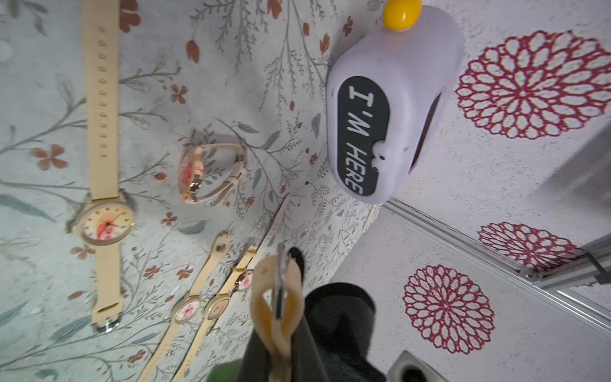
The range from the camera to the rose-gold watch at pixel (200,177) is 15.1 cm.
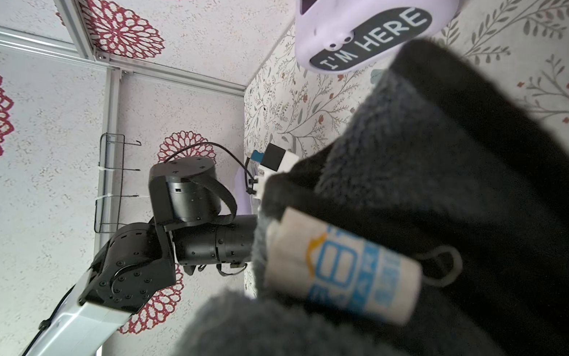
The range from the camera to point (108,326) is 28.9 cm.
